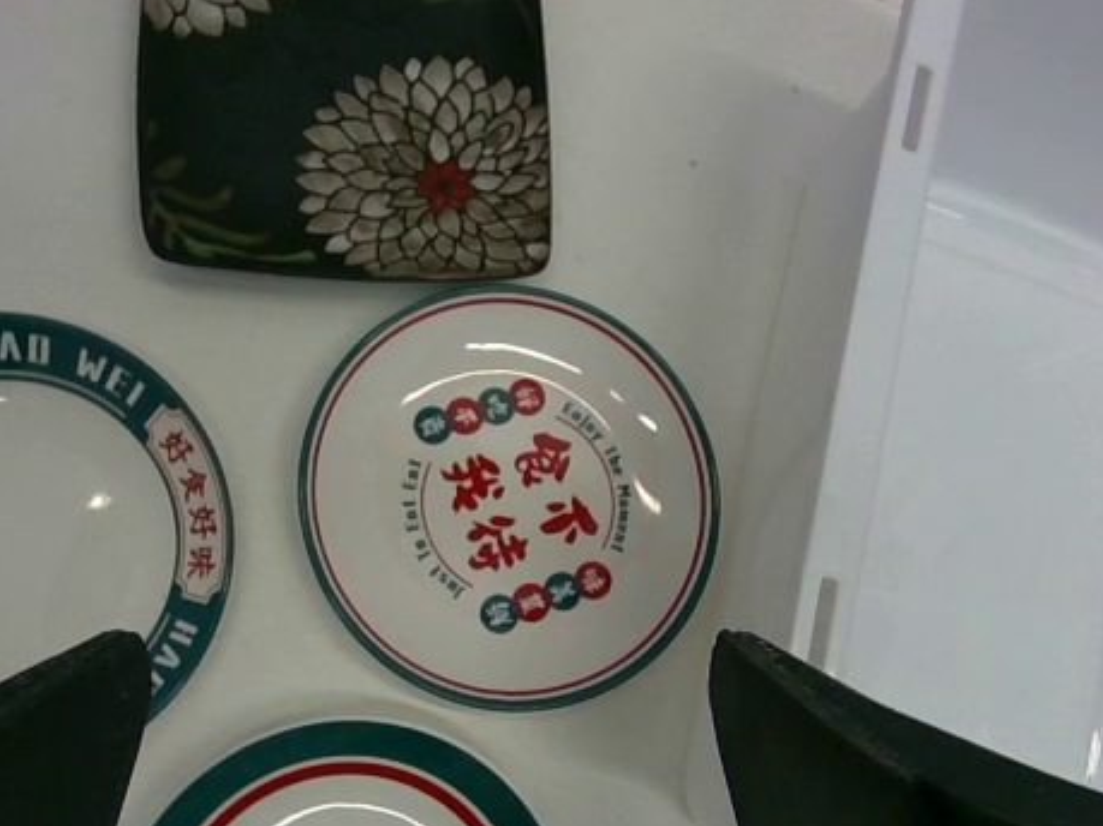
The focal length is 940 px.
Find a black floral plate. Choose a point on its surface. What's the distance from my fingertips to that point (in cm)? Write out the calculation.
Where the fingertips would meet: at (426, 651), depth ~ 14.9 cm
Black floral plate: at (342, 114), depth ~ 45.5 cm
Ahead = object depth - fingertip depth = 45.5 - 14.9 = 30.6 cm
Right of the fingertips ~ -5.3 cm
Down from the fingertips ~ -22.8 cm
Distance = sqrt(ahead**2 + right**2 + down**2) = sqrt(30.6**2 + (-5.3)**2 + (-22.8)**2) = 38.5 cm
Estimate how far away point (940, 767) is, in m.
0.09
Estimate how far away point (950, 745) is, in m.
0.10
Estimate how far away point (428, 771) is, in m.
0.41
